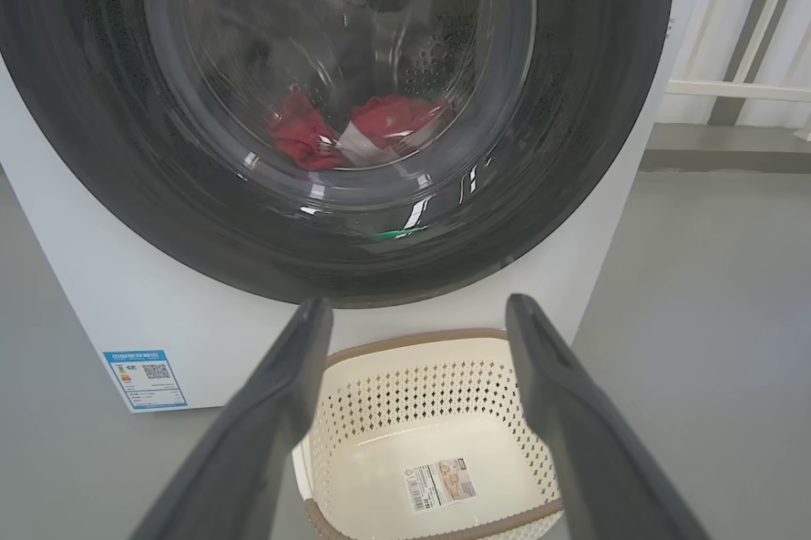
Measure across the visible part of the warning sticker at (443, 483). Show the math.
Actual size ~ 7.5 cm
Edge pixels: (408, 492), (470, 477)
Size in the image = sqrt((470 - 408)**2 + (492 - 477)**2) = 64 px
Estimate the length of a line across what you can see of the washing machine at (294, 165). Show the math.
Actual size ~ 56.7 cm
Edge pixels: (3, 165), (637, 165)
Size in the image = 637 - 3 = 634 px
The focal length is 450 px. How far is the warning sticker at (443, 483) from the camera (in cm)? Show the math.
Distance from the camera = focal length * actual size / size in the image = 450 * 7.5 / 64 = 52.7 cm
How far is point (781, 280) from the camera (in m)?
0.84
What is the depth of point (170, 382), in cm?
54.0
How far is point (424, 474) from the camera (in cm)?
52.8
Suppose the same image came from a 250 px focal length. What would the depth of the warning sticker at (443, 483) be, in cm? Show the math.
Distance from the camera = focal length * actual size / size in the image = 250 * 7.5 / 64 = 29.3 cm
